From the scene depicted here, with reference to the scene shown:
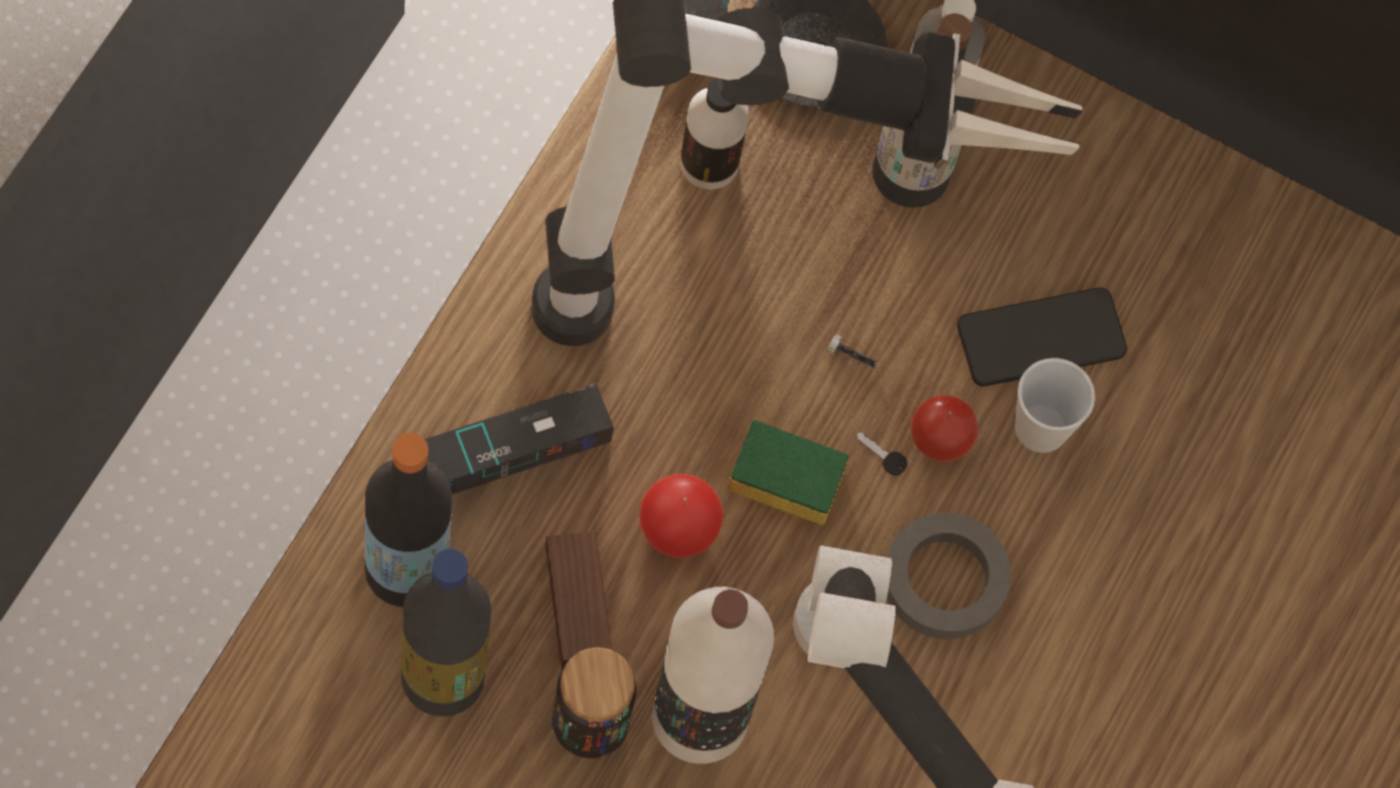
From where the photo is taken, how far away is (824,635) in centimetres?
326.0

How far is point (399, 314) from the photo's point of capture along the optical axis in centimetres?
433.4

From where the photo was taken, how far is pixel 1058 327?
3.663m

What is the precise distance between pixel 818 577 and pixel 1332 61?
715mm

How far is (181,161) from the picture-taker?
12.845ft

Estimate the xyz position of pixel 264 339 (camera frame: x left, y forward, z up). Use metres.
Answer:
(0.488, 4.309, 0.061)

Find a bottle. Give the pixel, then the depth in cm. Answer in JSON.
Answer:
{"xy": [445, 637], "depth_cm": 329.2}

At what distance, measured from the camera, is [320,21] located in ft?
13.597

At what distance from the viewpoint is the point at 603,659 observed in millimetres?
3381

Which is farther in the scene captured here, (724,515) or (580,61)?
(580,61)

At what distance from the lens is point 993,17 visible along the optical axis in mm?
3866

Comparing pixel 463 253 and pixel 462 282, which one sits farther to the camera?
pixel 463 253

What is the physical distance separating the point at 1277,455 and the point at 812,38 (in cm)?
60.8

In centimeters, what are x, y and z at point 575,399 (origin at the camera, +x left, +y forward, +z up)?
(11.5, 356.1, -0.5)

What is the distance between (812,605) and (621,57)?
1.898 feet

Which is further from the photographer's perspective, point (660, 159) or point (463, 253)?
point (463, 253)

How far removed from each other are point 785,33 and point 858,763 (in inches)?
29.18

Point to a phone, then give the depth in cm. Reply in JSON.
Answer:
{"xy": [1041, 335], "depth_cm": 365.8}

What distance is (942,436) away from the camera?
3.562 m
